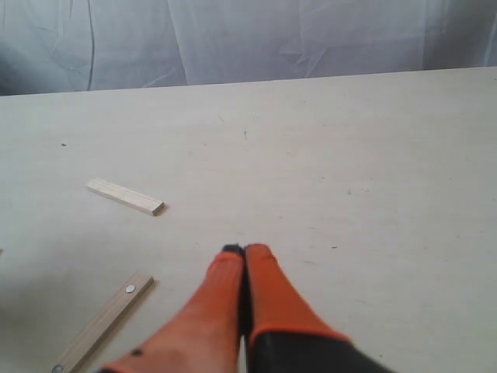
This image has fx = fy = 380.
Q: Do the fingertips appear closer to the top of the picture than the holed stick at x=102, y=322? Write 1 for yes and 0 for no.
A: 1
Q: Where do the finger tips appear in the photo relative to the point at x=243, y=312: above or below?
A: above
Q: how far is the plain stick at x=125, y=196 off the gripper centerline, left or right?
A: 0.132 meters left
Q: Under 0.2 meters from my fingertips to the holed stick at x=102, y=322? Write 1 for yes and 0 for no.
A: 0
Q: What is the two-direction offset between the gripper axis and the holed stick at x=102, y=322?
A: 0.114 meters left, 0.150 meters down
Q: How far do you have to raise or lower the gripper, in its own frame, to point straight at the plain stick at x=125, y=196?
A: 0.105 meters down
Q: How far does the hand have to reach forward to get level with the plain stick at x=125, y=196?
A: 0.291 meters
